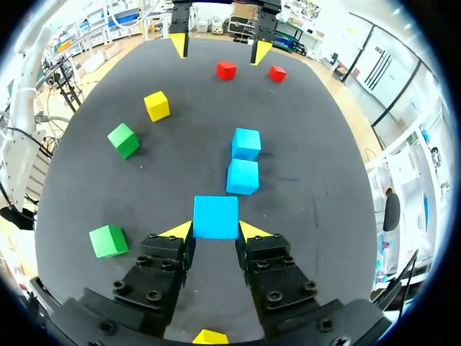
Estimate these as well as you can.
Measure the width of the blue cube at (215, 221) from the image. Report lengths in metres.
approximately 0.030 metres

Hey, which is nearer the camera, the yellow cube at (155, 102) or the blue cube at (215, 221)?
the blue cube

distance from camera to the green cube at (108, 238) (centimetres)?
approximately 10.7 centimetres

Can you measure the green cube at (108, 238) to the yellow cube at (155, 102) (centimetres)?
approximately 18.2 centimetres

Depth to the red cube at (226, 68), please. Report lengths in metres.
approximately 0.254 metres

